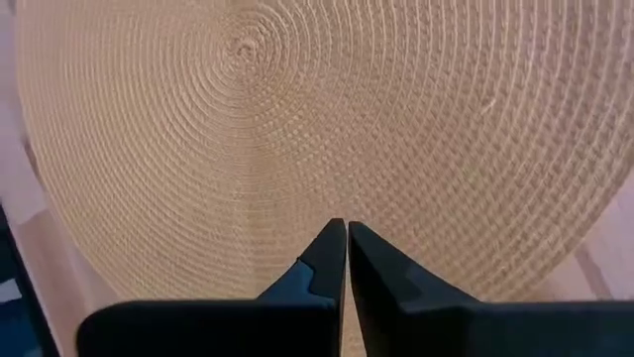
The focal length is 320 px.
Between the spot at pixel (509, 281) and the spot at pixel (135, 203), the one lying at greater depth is the spot at pixel (135, 203).
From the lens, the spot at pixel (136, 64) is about 20.8 cm away.
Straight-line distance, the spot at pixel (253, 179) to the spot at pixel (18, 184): 21.5 cm.
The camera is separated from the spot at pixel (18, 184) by 25.7 cm.
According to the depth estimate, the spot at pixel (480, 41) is 14.2 cm from the camera.
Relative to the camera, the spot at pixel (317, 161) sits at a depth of 17.3 cm.
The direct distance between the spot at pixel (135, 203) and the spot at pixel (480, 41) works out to 22.5 cm.
